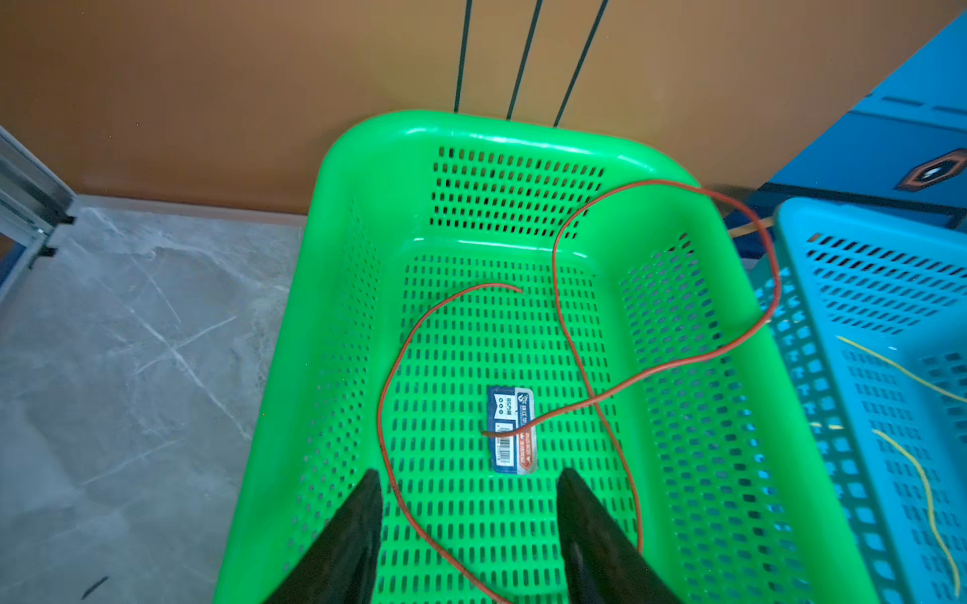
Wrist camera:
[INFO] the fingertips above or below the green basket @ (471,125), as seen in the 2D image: Below
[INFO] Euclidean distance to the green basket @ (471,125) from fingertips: 21 centimeters
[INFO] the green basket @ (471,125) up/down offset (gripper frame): Up by 8 centimeters
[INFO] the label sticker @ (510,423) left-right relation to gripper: Right
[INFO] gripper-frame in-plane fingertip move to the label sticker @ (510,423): Right by 3 centimeters, down by 10 centimeters
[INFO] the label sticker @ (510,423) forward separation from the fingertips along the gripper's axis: 12 centimeters
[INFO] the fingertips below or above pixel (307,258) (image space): Below
